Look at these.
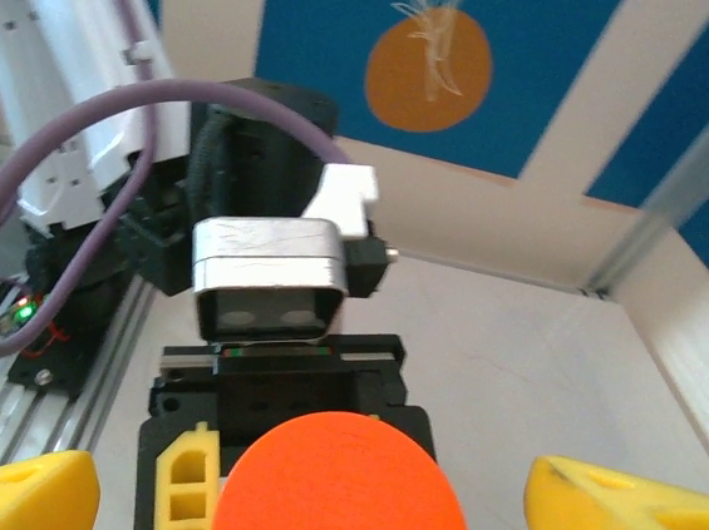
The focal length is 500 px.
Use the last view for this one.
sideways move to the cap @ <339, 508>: 0.005 metres to the right.
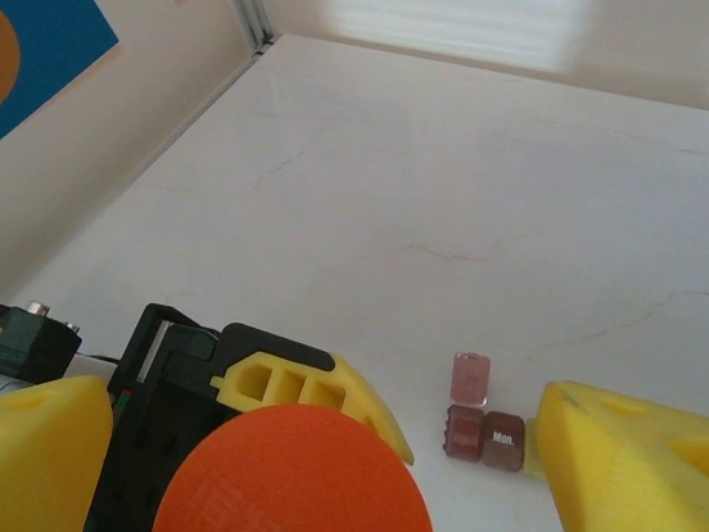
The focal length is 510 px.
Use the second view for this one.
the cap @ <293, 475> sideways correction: 0.005 metres to the left.
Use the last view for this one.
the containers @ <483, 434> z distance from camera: 0.381 metres.
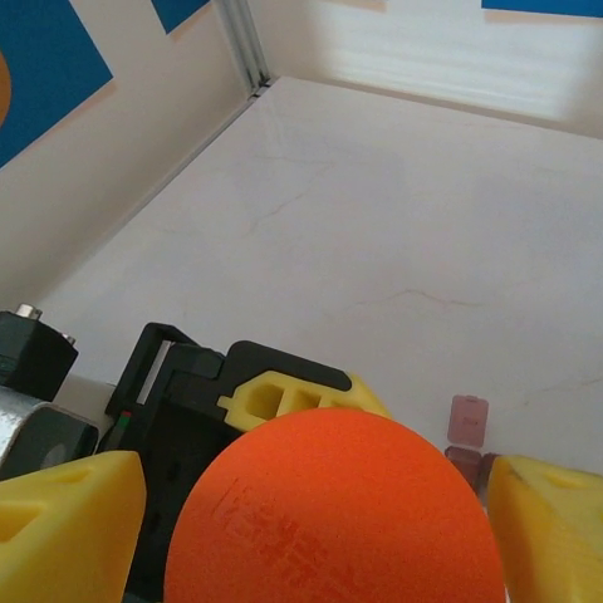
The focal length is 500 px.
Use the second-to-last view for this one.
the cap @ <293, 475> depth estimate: 0.090 metres.
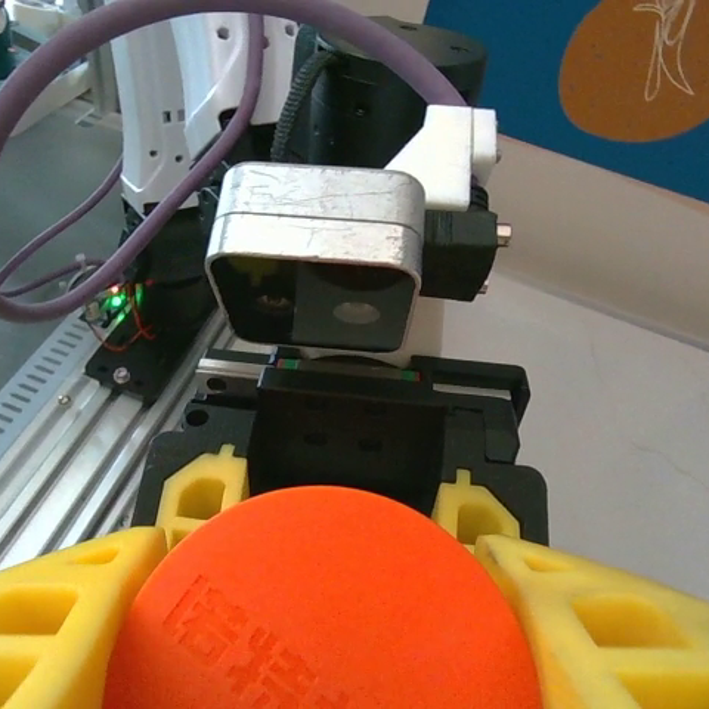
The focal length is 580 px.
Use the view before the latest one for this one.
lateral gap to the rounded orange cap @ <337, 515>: 0.003 metres to the right.
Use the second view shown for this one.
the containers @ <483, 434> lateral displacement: 0.124 metres to the right.
